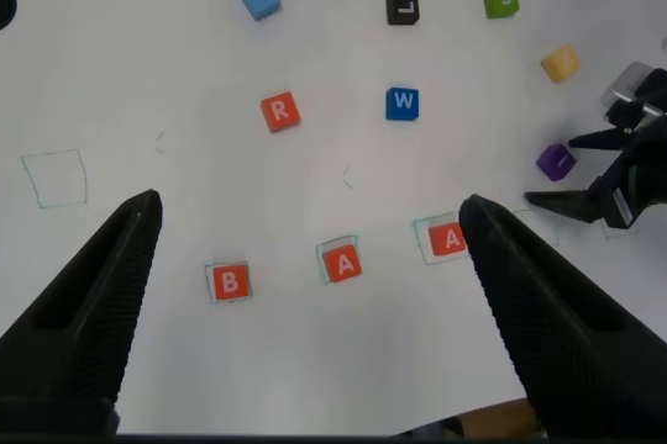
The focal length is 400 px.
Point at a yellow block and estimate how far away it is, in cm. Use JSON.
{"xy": [560, 62], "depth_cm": 44.1}
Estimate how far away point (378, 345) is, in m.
0.40
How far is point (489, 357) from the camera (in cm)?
42.2
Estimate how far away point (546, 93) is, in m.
0.45
